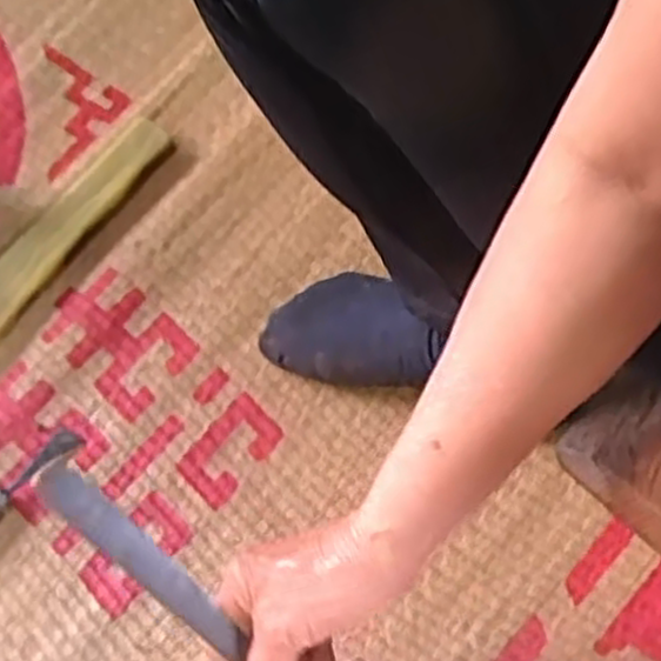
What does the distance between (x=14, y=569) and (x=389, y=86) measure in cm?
40.3

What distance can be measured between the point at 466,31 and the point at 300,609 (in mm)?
267

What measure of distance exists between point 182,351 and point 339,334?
117 mm

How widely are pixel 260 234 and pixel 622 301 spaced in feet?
1.192

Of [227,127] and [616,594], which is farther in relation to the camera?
[227,127]

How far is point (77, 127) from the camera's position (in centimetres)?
72.8

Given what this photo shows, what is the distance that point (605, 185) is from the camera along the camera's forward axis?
1.146 feet

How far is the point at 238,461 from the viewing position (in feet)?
2.027

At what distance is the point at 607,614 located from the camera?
56.8 cm

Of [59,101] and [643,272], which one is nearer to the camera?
[643,272]

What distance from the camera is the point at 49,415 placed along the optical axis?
63.3cm

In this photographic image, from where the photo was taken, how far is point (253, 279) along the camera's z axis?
670 millimetres

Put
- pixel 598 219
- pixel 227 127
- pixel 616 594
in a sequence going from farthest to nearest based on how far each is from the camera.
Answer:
pixel 227 127 > pixel 616 594 > pixel 598 219

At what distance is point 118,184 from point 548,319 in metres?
0.408

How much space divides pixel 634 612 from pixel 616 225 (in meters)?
0.317

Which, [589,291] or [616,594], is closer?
[589,291]

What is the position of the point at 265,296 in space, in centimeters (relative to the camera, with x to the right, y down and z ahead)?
(-4.6, -2.2, 66.2)

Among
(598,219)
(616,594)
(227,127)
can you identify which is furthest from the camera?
(227,127)

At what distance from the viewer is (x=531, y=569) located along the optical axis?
582 millimetres

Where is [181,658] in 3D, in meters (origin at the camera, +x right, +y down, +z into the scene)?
(-0.094, 0.208, 0.569)

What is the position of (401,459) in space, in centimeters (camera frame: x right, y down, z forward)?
(3.3, 6.0, 42.1)

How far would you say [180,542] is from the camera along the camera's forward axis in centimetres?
59.5

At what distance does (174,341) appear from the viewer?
25.63 inches
